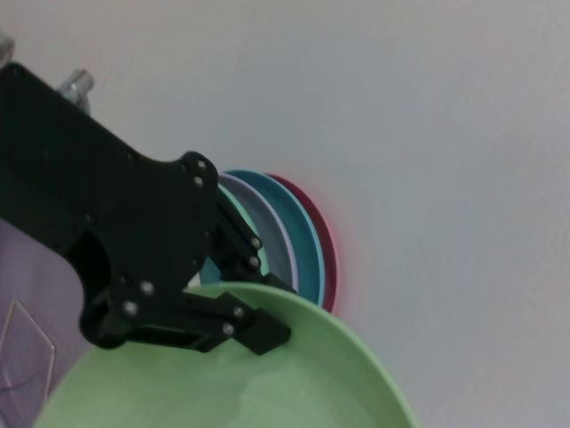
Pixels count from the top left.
[request] I want the one farther from the camera, point 489,228 or point 7,21.
[reply] point 7,21
[request] I want the one farther from the camera, point 324,230 or point 553,94.
[reply] point 324,230
[request] Estimate how far from the lens point 367,76 is. I need it in cm. Number only.
[reply] 48.7
[request] Tell me how far into the scene point 416,377 sits, measured from the camera. I need it in cm. Number only.
[reply] 44.6
[request] Please compute the straight-line distance between point 324,230 and point 416,377. I need it in cm. Number only.
[reply] 14.5
[request] is point 389,199 closer than 24 centimeters to the camera
Return a boolean.
[reply] False
